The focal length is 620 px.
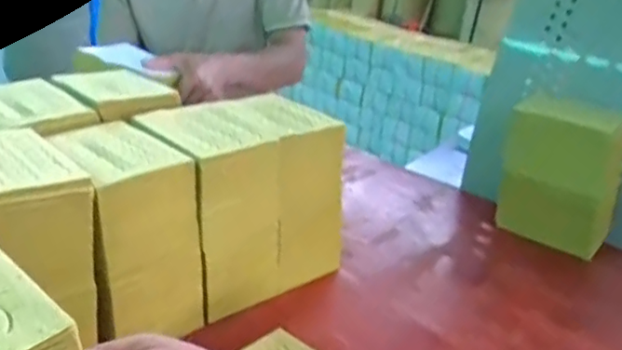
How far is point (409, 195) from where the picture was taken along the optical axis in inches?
44.66

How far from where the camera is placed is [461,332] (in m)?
0.803

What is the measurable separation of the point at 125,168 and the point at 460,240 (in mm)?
581

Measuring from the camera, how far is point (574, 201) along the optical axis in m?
1.053

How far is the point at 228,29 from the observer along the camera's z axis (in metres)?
1.230

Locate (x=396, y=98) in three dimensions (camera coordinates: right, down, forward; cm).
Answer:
(35.0, -31.6, 255.0)

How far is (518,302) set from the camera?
0.882m

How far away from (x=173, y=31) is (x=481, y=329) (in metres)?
0.828

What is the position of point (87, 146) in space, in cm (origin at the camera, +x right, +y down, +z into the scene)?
(-24.6, -3.1, 68.5)

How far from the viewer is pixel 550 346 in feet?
2.563

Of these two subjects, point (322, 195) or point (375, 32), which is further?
point (375, 32)

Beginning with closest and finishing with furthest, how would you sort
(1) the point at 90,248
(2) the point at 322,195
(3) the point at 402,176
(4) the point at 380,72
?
(1) the point at 90,248, (2) the point at 322,195, (3) the point at 402,176, (4) the point at 380,72

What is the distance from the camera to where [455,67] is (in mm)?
2249

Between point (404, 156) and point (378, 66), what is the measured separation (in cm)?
39.2

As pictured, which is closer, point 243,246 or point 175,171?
point 175,171

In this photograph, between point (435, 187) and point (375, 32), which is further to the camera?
point (375, 32)

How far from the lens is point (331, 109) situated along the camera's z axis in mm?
2759

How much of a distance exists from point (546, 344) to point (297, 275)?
0.329 metres

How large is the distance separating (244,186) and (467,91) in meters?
1.679

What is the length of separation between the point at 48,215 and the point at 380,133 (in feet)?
7.089

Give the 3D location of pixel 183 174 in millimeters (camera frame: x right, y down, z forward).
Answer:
(-137, -1, 670)

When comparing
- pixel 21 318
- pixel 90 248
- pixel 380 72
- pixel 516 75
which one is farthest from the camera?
pixel 380 72

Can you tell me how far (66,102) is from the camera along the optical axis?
783mm
